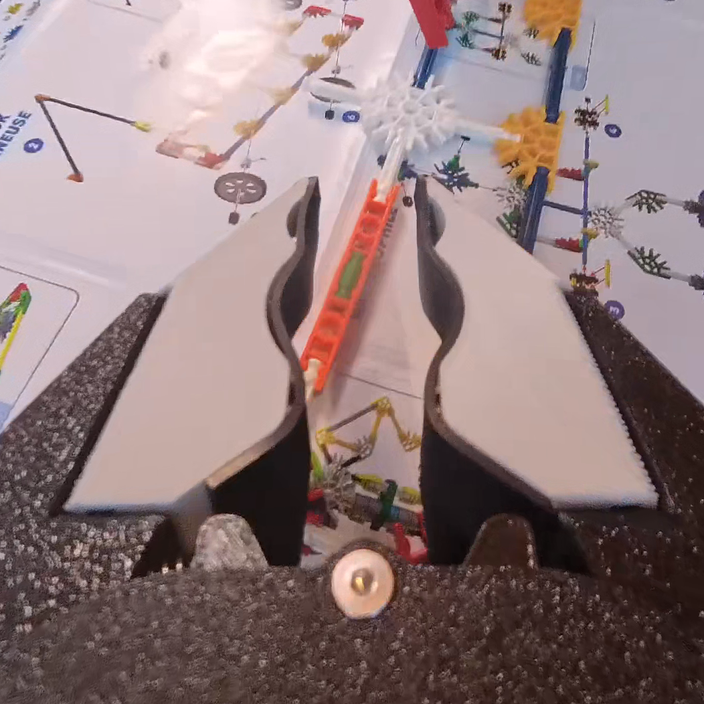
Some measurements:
the surface at (571, 71) depth (millimeters)	204
the surface at (681, 294) camera depth (millimeters)	181
lens-to-surface at (140, 314) distance (millimeters)	93
more remote of the surface at (241, 611) and the surface at (5, 243)	surface at (5, 243)
spatial distance the surface at (492, 437) to the surface at (140, 314) (millimeters)	60
measured distance the surface at (241, 611) to the surface at (571, 71) (millimeters)	229
